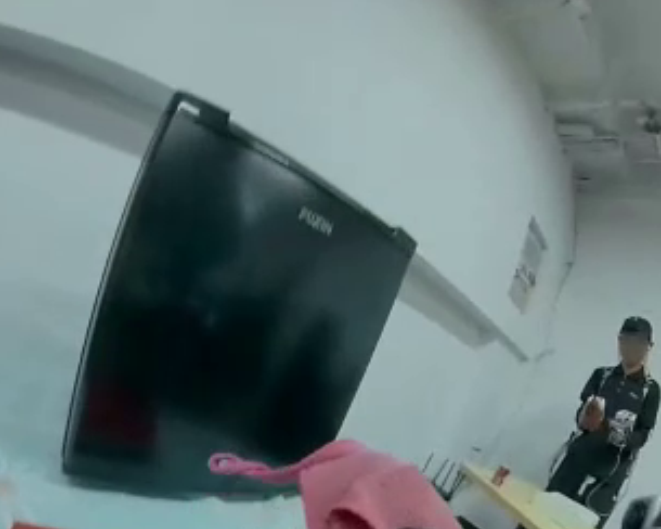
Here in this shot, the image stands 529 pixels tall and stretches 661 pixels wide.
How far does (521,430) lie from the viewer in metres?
2.226

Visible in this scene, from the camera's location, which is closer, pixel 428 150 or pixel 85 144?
pixel 85 144

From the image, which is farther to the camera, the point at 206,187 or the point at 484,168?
the point at 484,168

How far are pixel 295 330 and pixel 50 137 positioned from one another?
0.826 m

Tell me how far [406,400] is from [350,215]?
4.762 feet

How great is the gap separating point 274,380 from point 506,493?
1282 millimetres

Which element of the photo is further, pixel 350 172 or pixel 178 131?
pixel 350 172

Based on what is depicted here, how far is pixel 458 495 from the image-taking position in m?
1.910

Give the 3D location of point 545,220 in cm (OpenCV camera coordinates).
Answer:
(145.3, -36.7, 221.0)

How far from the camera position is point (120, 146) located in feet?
2.588

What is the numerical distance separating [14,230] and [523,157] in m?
2.339

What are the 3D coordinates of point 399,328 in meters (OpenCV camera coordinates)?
(0.329, 0.287, 1.534)

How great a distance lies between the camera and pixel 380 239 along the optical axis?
1.608 feet

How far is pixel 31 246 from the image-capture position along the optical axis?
0.647 meters

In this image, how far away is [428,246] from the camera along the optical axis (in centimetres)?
139.6

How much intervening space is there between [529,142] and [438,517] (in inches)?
91.94

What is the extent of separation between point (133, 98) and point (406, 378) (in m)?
1.594

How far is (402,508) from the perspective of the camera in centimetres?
11.0

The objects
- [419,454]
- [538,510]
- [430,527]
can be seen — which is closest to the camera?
[430,527]

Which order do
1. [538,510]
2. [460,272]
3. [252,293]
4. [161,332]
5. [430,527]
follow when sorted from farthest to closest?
[460,272] → [538,510] → [252,293] → [161,332] → [430,527]

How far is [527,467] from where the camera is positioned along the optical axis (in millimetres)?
2066

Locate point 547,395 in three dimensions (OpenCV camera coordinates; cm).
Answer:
(170.7, 87.5, 224.4)

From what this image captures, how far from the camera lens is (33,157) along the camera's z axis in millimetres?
650
